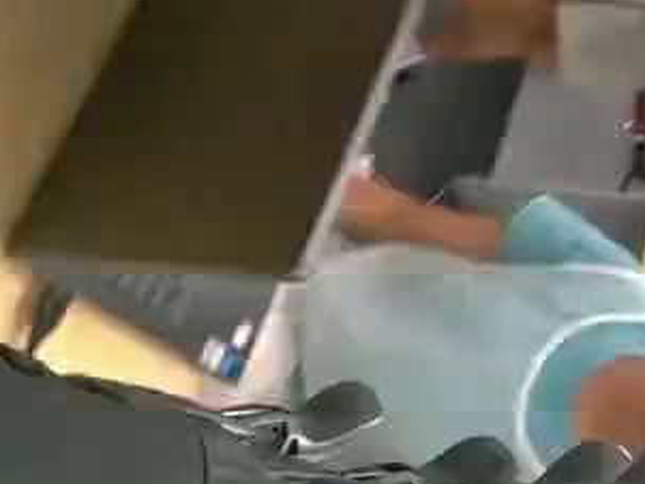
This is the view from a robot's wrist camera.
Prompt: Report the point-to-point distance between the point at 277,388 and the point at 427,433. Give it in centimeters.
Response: around 17.8 centimetres

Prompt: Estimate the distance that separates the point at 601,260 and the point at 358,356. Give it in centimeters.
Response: around 28.2 centimetres

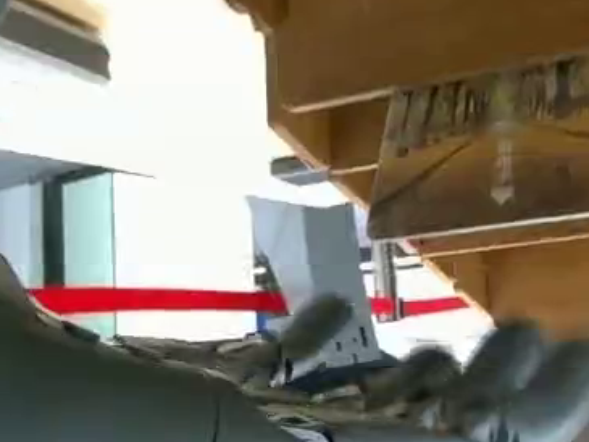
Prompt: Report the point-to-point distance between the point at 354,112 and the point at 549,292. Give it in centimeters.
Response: around 12.0 centimetres

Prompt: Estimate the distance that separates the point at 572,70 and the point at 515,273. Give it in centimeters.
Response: around 14.8 centimetres

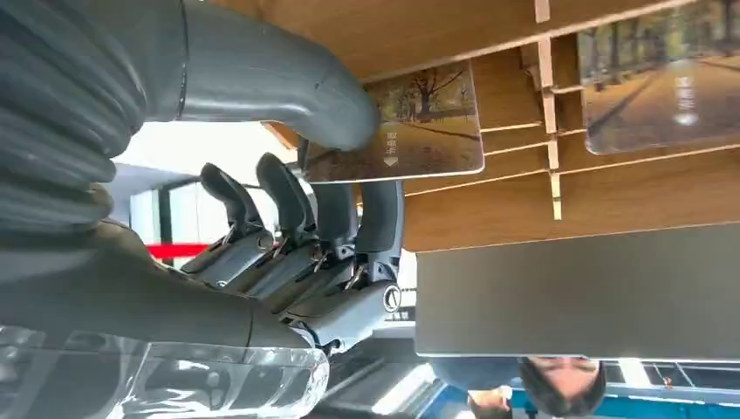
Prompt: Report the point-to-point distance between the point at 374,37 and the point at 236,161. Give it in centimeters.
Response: around 38.7 centimetres

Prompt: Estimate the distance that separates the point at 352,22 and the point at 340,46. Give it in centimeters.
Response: around 0.9 centimetres

